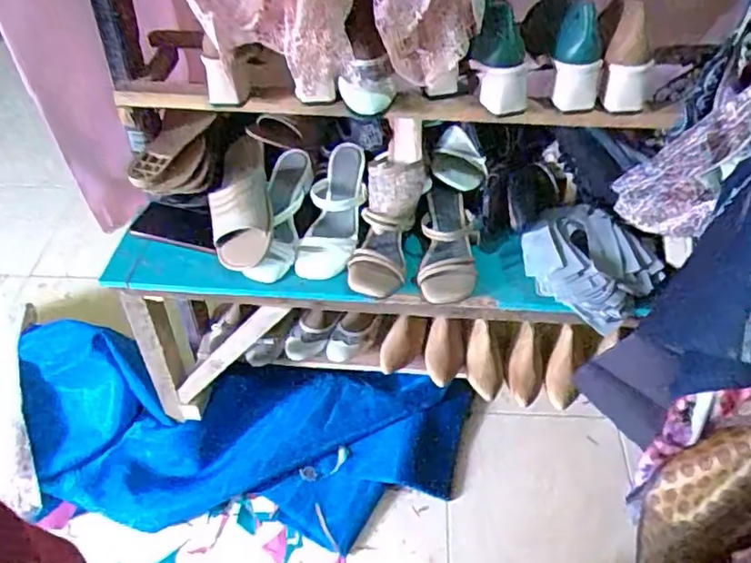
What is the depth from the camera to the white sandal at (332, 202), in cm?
95.7
